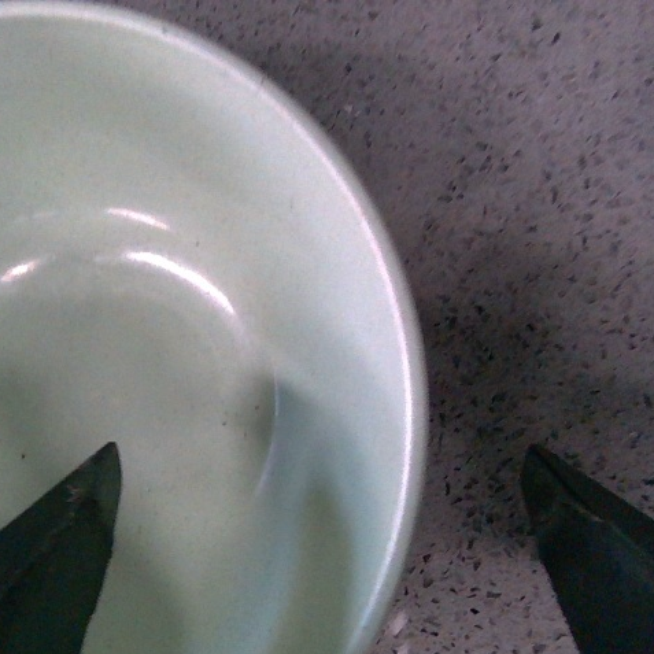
Given the gripper's current pointing direction, how far ahead of the fingertips is the green bowl at (103,344), in cm? 4.3
lateral offset of the green bowl at (103,344) from the gripper fingers, in cm? left: 5.0
